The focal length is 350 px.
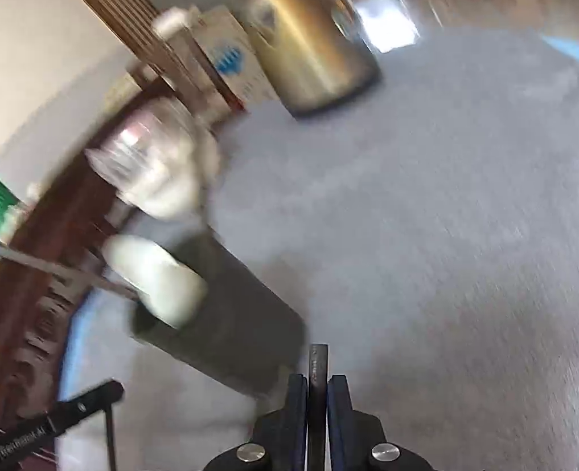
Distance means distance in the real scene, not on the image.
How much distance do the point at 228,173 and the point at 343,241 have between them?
0.869ft

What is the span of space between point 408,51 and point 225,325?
1.479ft

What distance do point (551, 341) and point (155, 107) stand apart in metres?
0.514

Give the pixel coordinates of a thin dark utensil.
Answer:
(316, 460)

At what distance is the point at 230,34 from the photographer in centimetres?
210.2

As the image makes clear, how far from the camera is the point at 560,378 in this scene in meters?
0.106

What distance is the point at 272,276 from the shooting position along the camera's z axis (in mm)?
260

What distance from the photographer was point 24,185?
133.2 centimetres

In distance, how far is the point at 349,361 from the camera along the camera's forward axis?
17.5 cm

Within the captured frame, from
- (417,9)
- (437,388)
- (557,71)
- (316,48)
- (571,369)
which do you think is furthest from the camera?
(417,9)

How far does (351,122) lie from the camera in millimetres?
359

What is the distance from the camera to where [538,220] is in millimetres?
162

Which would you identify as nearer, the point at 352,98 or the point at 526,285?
the point at 526,285

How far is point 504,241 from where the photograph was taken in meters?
0.168

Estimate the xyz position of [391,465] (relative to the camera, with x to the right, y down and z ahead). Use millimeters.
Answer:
(22, 49, 62)

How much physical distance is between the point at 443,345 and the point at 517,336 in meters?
0.037

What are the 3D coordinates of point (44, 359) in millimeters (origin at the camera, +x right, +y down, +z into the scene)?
(-423, 188, 461)

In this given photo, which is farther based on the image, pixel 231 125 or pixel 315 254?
pixel 231 125
